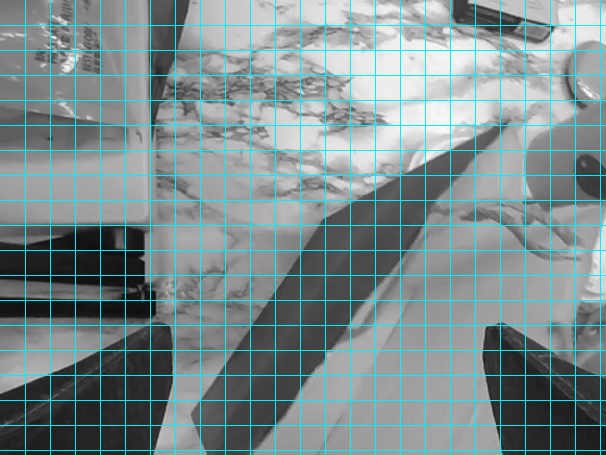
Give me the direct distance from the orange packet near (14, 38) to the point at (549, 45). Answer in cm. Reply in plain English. The orange packet near (14, 38) and the point at (549, 45) are 59.4 centimetres apart.
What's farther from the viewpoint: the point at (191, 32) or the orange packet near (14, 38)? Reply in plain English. Of the point at (191, 32) and the orange packet near (14, 38), the camera is farther from the point at (191, 32).
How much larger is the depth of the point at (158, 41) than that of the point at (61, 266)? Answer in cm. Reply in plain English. From the viewpoint, the point at (158, 41) is farther than the point at (61, 266) by approximately 24.7 centimetres.
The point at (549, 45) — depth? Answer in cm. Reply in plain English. The point at (549, 45) has a depth from the camera of 62.5 centimetres.
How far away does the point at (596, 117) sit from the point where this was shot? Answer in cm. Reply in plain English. The camera sees the point at (596, 117) at a depth of 48.5 centimetres.
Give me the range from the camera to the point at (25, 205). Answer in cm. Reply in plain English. From where the picture was taken, the point at (25, 205) is about 23.6 centimetres away.
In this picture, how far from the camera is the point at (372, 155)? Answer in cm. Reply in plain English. The estimated depth of the point at (372, 155) from the camera is 53.9 centimetres.
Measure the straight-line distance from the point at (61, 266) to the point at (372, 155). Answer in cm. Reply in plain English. The distance separating the point at (61, 266) and the point at (372, 155) is roughly 37.3 centimetres.
